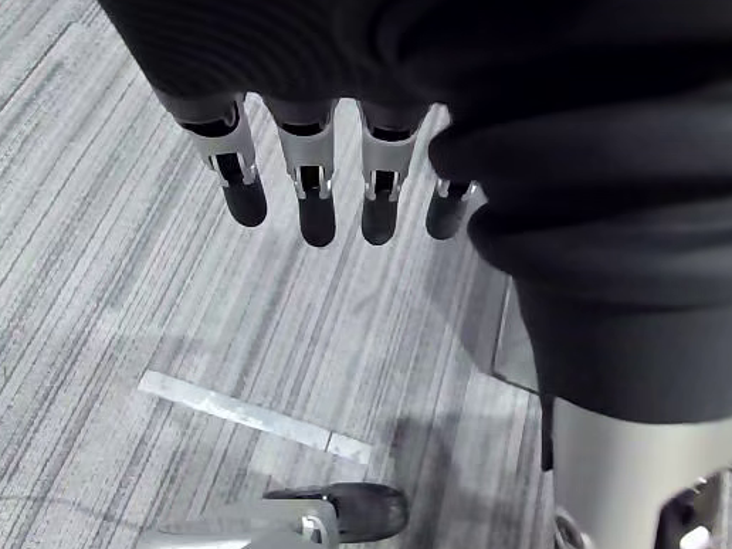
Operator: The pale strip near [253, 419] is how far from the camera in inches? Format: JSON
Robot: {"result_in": 21.8}
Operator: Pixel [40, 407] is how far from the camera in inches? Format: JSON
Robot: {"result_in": 20.8}
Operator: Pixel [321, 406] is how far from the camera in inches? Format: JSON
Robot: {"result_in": 22.4}
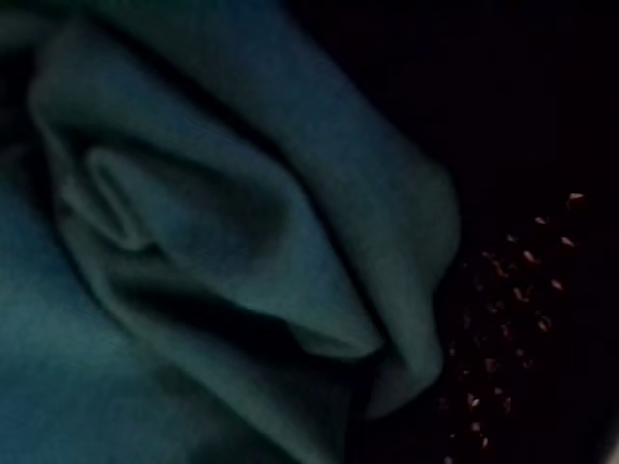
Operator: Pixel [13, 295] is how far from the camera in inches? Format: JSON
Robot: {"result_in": 2.4}
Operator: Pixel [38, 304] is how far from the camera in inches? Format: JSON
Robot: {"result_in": 2.5}
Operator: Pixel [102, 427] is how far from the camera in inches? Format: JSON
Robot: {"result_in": 2.5}
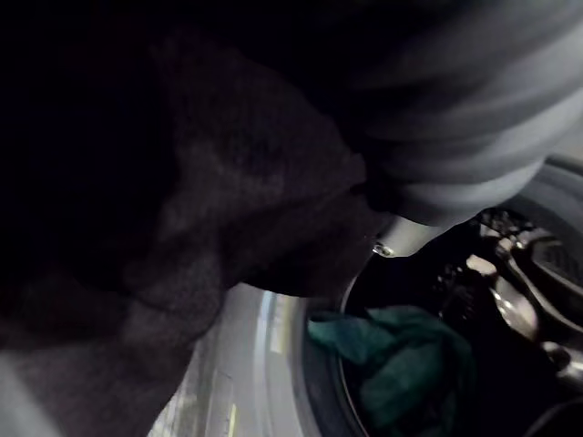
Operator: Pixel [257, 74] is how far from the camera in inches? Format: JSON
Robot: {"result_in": 2.5}
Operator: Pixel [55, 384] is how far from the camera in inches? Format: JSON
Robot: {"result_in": 2.4}
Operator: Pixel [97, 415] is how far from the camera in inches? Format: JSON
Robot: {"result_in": 2.7}
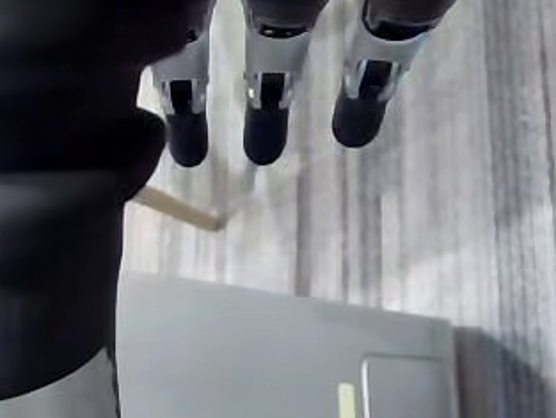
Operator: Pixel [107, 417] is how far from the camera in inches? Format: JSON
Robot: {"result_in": 2.8}
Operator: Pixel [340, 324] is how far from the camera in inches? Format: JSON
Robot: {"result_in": 13.4}
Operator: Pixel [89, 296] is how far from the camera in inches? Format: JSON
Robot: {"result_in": 2.4}
